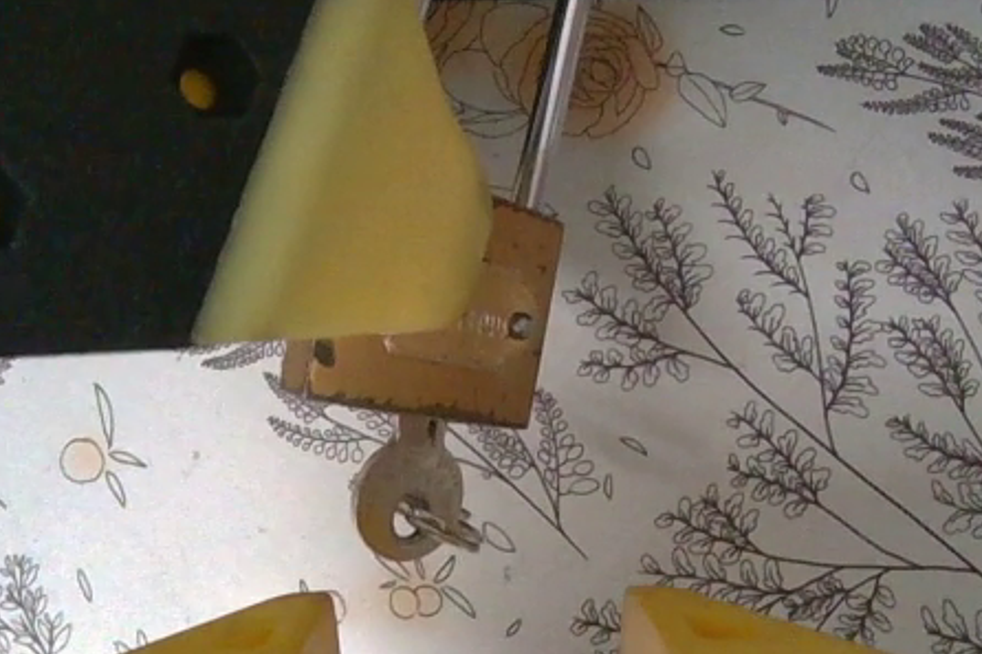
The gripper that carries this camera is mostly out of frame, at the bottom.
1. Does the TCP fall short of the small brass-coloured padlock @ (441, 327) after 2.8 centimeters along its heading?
no
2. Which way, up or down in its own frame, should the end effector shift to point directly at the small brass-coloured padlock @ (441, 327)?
up
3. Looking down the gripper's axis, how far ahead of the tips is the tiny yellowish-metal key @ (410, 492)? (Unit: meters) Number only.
0.012
